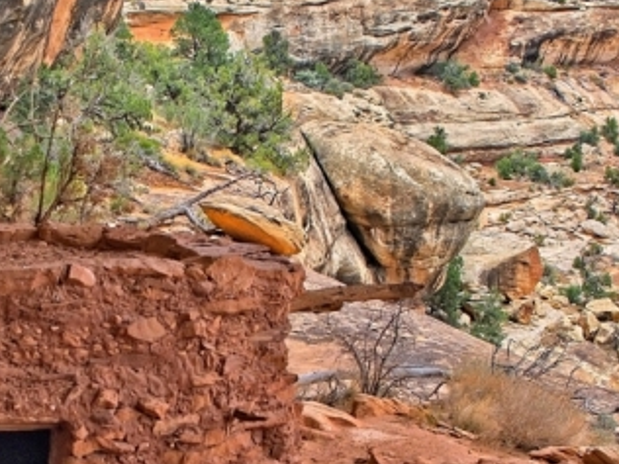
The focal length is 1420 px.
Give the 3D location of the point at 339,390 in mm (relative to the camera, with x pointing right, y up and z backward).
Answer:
(237, -1302, -11769)

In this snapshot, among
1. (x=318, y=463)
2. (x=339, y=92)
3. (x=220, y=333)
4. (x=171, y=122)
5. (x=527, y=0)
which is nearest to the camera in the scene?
(x=220, y=333)

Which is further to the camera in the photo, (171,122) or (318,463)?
(171,122)

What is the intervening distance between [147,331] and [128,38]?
16310mm

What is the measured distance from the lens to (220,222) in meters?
14.2

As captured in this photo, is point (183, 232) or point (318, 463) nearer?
point (183, 232)

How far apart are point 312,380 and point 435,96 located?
866 inches

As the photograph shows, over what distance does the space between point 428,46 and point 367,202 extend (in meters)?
14.8

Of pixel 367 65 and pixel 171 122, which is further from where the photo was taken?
pixel 367 65

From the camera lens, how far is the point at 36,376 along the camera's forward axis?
16.7 feet

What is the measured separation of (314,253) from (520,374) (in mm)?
5234

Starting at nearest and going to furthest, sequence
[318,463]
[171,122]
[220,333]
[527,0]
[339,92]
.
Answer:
[220,333], [318,463], [171,122], [339,92], [527,0]

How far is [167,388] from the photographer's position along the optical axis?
532 centimetres

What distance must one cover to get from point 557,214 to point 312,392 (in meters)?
19.2

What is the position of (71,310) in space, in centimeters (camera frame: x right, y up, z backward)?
(-87, -28, -512)

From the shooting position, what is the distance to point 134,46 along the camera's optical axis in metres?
20.8

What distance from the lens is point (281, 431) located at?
5.77 m

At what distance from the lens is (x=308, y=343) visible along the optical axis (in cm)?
1359

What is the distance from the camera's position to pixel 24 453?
5483 mm

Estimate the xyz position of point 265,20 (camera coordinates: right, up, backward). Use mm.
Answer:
(-1038, 4816, -32710)

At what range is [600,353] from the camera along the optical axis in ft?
66.9

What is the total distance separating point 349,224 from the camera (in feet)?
65.6

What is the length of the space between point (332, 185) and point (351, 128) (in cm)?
133
